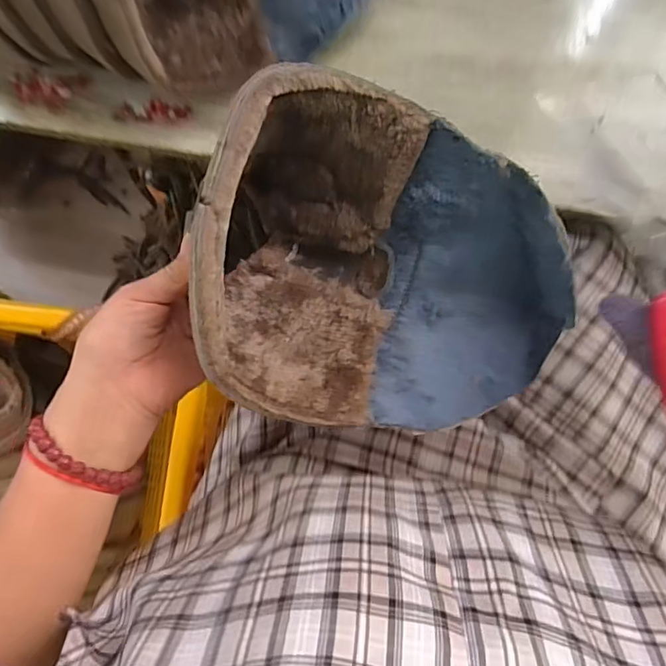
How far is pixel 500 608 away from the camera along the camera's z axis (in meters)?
0.198

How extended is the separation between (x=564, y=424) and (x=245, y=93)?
32.4cm

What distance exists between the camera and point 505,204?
270 mm

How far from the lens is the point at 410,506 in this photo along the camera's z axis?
0.839 ft

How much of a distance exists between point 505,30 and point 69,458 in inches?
17.02

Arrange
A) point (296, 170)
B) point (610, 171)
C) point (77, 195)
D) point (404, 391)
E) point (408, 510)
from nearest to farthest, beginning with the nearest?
1. point (408, 510)
2. point (404, 391)
3. point (296, 170)
4. point (610, 171)
5. point (77, 195)

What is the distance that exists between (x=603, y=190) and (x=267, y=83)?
26.6 centimetres

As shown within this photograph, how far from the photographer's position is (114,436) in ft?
0.957

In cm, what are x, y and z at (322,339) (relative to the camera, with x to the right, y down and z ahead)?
(-0.6, 0.4, 28.9)

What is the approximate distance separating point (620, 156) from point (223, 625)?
39.7 centimetres

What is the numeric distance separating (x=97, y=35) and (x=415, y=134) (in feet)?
0.805

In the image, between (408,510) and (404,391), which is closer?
(408,510)

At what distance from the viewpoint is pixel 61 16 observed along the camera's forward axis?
0.349 meters

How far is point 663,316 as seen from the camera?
0.700ft

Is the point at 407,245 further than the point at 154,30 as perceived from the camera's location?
No

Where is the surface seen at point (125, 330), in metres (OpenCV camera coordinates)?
(-0.120, -0.002, 0.293)

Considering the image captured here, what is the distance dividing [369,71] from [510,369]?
265 millimetres

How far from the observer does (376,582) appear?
0.632ft

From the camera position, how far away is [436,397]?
286mm

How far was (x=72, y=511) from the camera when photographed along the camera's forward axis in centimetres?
29.3

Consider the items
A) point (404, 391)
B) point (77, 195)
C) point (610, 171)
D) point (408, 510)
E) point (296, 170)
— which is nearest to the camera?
point (408, 510)

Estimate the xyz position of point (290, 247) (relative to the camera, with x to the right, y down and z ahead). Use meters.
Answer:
(-0.029, -0.058, 0.343)

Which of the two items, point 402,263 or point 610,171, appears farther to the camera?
point 610,171
